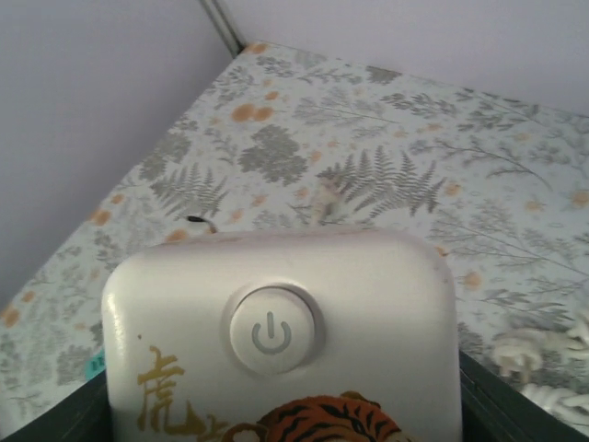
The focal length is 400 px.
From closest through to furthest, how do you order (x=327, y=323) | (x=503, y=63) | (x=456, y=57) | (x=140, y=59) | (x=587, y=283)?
(x=327, y=323) → (x=587, y=283) → (x=503, y=63) → (x=456, y=57) → (x=140, y=59)

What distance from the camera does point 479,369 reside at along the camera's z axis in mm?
76

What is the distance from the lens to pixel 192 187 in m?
0.594

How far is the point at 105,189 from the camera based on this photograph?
715 millimetres

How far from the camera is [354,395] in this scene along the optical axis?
60 mm

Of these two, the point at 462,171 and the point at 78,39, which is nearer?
the point at 462,171

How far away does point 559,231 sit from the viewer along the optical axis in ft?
1.224

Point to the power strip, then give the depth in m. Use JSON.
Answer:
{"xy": [281, 305], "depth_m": 0.059}

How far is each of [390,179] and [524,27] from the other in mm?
197

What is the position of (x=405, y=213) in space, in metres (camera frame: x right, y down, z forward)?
(0.123, -0.009, 0.442)

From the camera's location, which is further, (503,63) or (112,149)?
(112,149)

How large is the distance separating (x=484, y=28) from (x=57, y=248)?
73.0 centimetres

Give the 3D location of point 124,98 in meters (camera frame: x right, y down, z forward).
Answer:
(-0.294, -0.211, 0.675)

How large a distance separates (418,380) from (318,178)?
459mm

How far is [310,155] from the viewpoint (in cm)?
53.8

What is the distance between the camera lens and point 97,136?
2.188ft

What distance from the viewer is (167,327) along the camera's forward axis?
0.195 feet

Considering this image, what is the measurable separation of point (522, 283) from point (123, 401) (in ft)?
1.259
